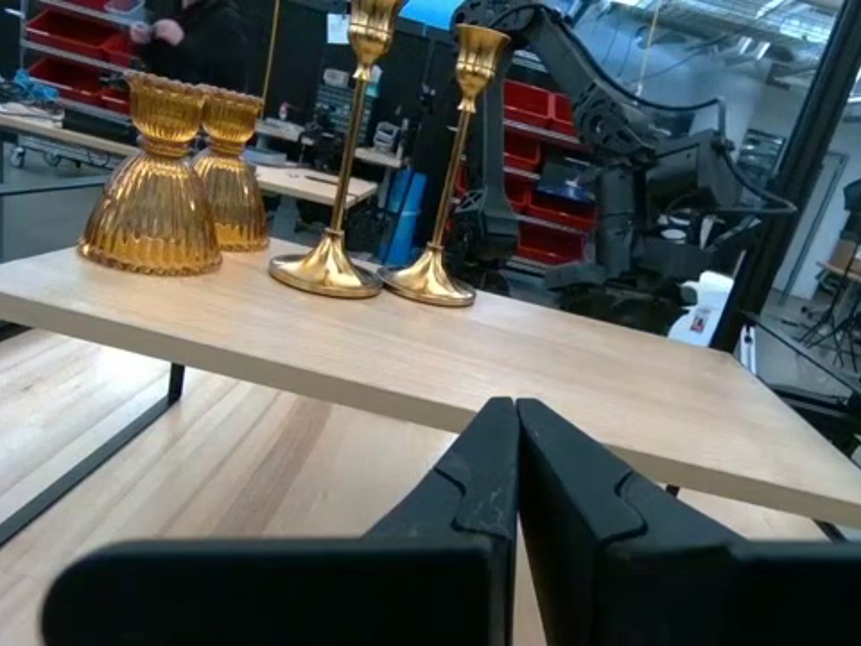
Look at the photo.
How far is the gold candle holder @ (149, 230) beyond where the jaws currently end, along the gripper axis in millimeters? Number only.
190

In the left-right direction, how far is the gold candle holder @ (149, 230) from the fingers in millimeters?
left 168

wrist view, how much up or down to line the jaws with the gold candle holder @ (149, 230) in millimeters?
up 3

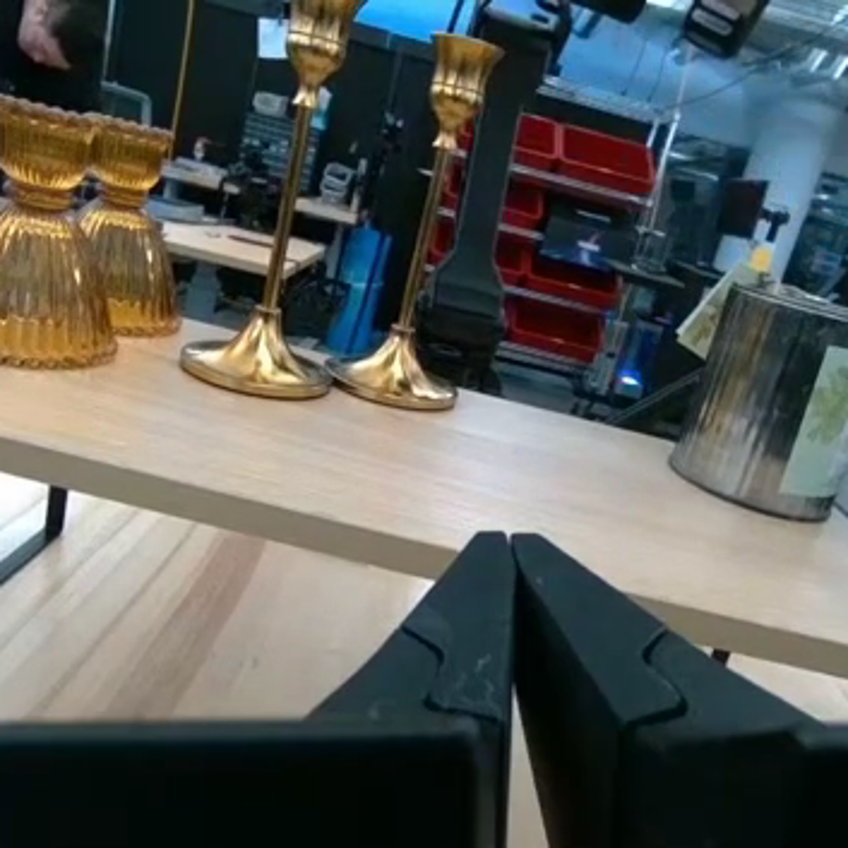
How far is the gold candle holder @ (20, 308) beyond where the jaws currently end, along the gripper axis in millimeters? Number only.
190

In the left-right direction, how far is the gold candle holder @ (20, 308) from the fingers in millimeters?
left 168

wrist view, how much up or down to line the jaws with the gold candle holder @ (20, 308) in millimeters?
up 3

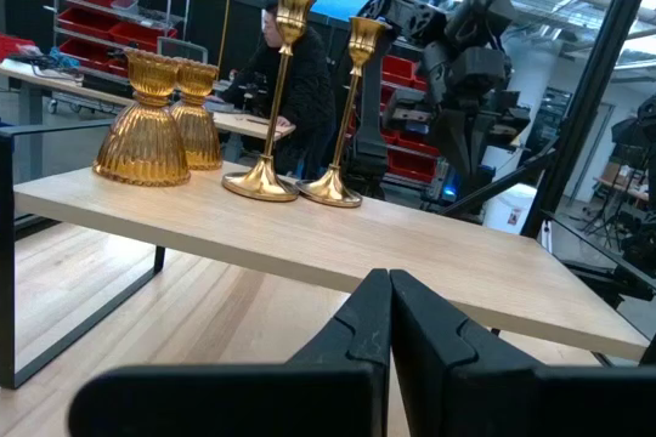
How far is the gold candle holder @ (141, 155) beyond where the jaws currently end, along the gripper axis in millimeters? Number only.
190

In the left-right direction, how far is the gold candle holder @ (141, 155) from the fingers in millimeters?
left 168

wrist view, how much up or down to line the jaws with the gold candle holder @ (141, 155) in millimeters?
up 3

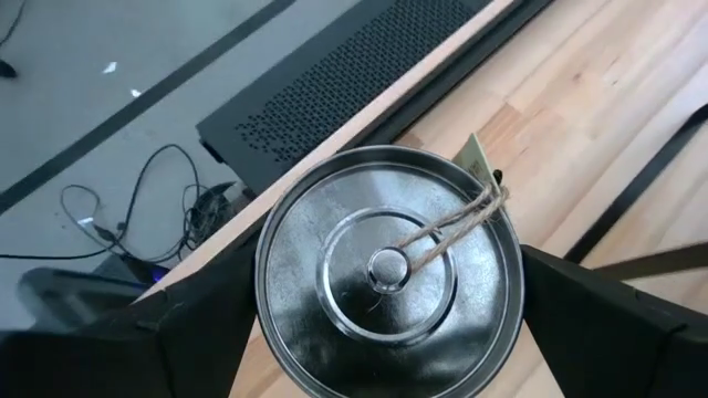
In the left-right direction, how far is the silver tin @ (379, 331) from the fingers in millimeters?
left 4

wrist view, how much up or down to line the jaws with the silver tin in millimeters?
down 9

